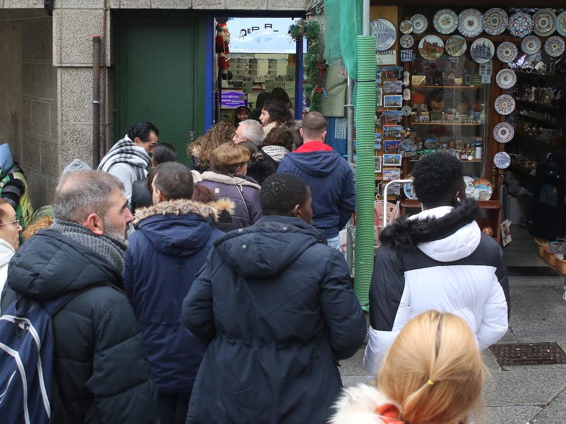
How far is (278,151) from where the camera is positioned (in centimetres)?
643

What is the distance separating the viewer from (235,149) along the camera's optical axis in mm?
5017

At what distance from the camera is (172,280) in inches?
136

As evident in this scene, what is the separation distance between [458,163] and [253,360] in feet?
4.30

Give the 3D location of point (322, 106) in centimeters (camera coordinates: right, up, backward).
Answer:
(40, 109, -743)

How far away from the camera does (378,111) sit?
24.7ft

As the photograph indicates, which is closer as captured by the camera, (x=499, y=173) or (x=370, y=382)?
(x=370, y=382)

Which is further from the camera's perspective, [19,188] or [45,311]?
[19,188]

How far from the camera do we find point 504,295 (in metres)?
3.34

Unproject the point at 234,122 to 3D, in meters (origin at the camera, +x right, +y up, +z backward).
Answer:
(-0.59, 1.10, -8.87)

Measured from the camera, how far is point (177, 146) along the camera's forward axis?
27.3 ft

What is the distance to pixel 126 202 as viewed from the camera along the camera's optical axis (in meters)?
2.92

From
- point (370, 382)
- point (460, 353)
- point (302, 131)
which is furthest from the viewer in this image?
point (302, 131)

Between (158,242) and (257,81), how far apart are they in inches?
228

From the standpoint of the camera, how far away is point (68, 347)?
2.49 m

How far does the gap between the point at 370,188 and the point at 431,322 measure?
3.96m

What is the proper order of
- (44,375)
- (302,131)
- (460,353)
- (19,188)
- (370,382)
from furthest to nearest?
(19,188) > (302,131) > (370,382) > (44,375) > (460,353)

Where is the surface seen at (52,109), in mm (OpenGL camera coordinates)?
(-2660, 1190, -8252)

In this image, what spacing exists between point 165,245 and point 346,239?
357 centimetres

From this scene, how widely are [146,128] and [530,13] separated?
407cm

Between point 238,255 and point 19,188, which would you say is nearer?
point 238,255

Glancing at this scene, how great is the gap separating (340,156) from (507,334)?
2.12 m

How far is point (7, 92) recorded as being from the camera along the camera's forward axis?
9665 millimetres
